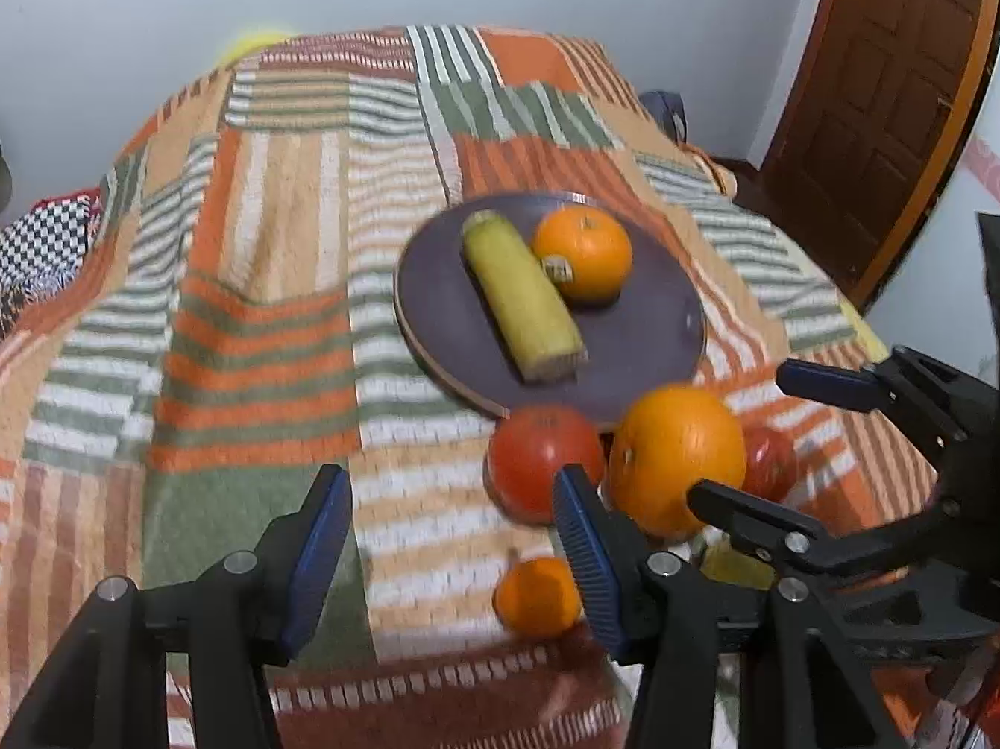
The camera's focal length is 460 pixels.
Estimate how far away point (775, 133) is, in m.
1.59
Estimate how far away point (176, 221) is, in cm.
31.5
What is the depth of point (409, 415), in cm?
22.3
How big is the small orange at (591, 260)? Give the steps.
Physical span ≈ 6.3 cm
Opposite edges: (558, 209), (615, 296)
Span in pixels = √((615 - 558)² + (296 - 209)²) = 104 px
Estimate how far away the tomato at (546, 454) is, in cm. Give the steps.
Physical span ≈ 5.0 cm
Opposite edges: (494, 496), (589, 421)
Span in pixels = √((589 - 494)² + (496 - 421)²) = 121 px
Distance from the camera = focal length · physical span / span in pixels = 460 · 5.0 / 121 = 19.0 cm
